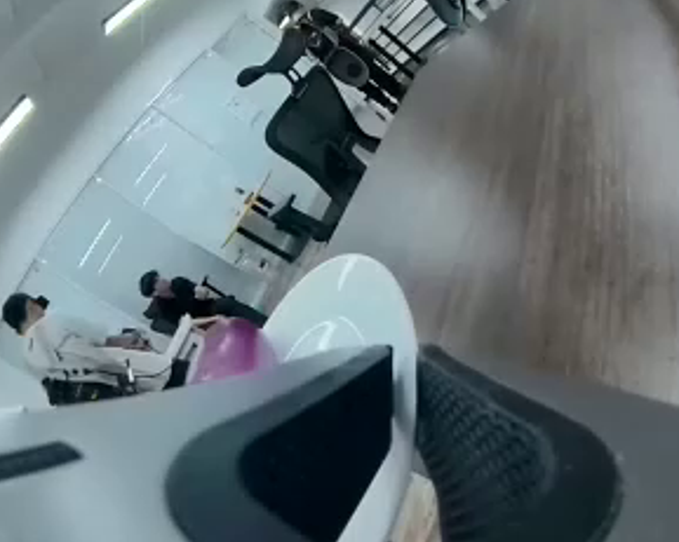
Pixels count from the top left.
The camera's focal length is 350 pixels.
the surface at column 428, row 139 vs the plate at column 346, row 322 closest:
The plate at column 346, row 322
the surface at column 358, row 165 vs the surface at column 567, row 369 closest:
The surface at column 567, row 369
measured depth of the surface at column 137, row 148:
4.19 m
distance from camera to the surface at column 290, row 233:
4.45 m
the surface at column 144, row 301 distance from viewpoint:
4.20 m
the surface at column 226, row 209 camera range:
4.46 m
